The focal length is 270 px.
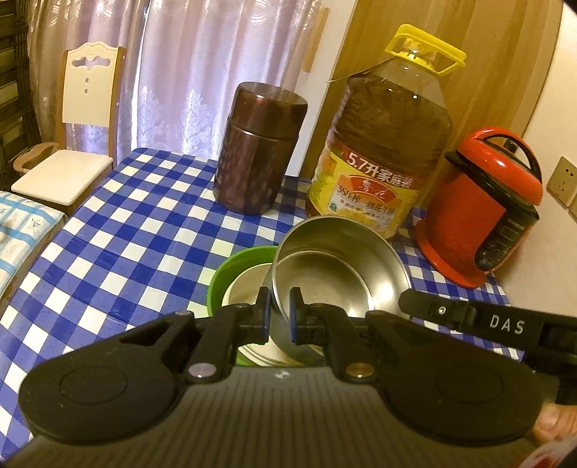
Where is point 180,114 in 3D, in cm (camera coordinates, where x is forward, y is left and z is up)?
(124.3, 52.7, 59.4)

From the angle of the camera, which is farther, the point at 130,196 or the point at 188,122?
the point at 188,122

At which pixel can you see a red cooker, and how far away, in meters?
(483, 215), 0.348 meters

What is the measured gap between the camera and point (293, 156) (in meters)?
0.535

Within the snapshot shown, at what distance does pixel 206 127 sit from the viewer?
1310 mm

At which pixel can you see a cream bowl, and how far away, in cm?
(245, 288), 24.9 cm

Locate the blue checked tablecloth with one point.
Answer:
[137, 230]

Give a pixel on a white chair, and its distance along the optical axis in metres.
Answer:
(65, 174), 0.845 metres

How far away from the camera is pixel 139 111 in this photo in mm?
1218

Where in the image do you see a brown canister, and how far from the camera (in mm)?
[258,151], 376 mm

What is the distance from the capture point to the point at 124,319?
241 millimetres

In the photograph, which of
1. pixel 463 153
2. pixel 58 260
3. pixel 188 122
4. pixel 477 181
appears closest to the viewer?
pixel 58 260

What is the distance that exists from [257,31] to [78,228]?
3.836 feet

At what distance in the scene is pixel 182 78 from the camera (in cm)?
113.0

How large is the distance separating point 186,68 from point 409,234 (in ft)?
4.053

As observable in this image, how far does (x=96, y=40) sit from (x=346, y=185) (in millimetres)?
1527

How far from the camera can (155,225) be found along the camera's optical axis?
356mm

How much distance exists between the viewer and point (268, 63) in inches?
43.06

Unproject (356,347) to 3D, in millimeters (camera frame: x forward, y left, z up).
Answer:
(72, -22, -36)

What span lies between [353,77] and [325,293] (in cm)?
28.8

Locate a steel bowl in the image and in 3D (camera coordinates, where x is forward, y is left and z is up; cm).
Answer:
[335, 262], at (21.7, -4.4, -2.8)

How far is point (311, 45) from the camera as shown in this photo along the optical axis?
0.654 m

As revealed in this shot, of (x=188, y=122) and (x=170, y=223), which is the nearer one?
(x=170, y=223)
